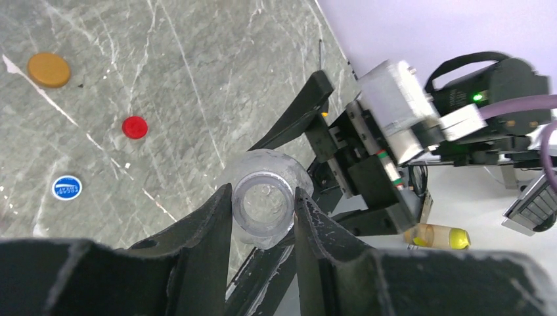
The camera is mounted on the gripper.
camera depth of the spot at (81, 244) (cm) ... 3.6
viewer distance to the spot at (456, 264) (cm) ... 3.4
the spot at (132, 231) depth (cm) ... 38.8
